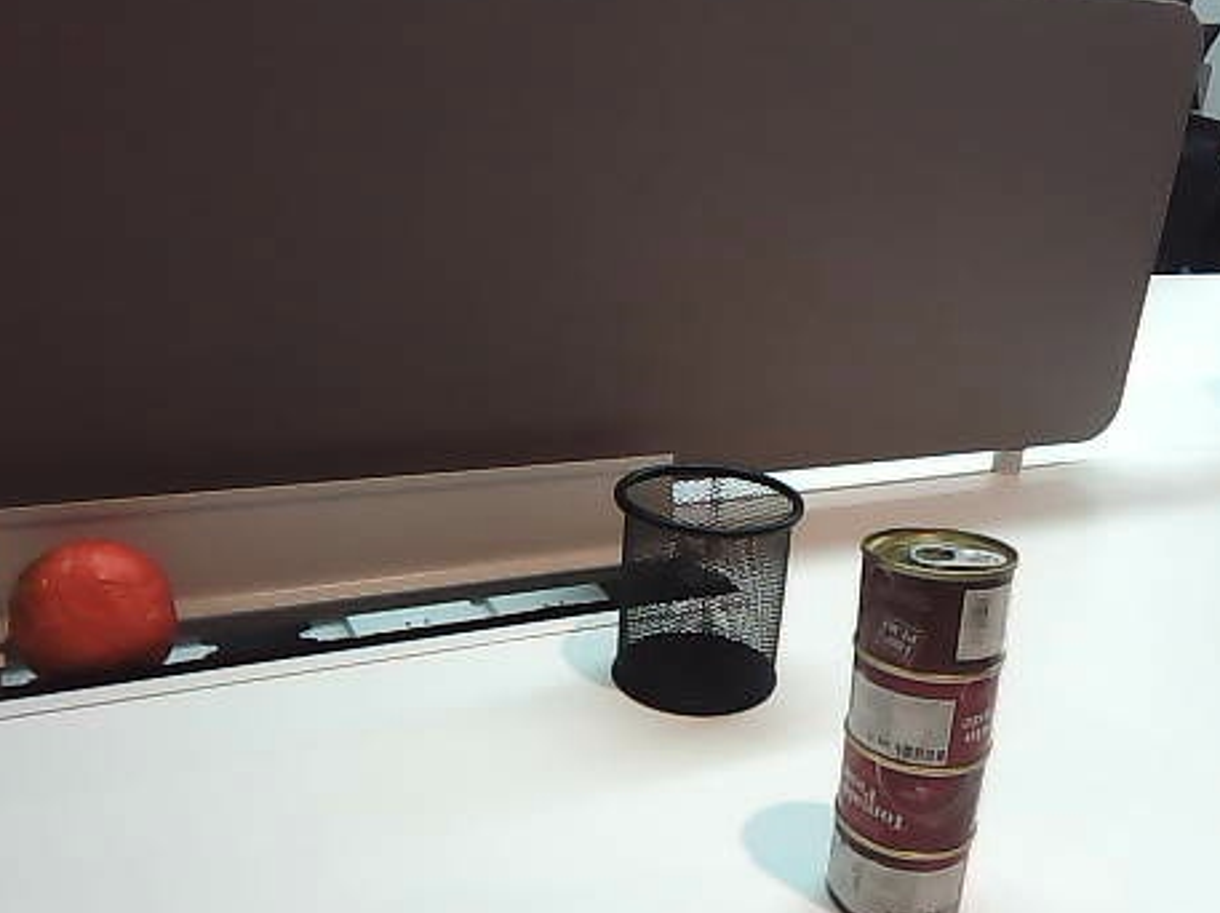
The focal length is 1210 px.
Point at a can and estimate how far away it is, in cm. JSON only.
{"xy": [938, 585], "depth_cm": 39.6}
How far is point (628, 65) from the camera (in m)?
0.684
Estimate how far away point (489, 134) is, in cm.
66.4
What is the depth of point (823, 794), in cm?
52.8
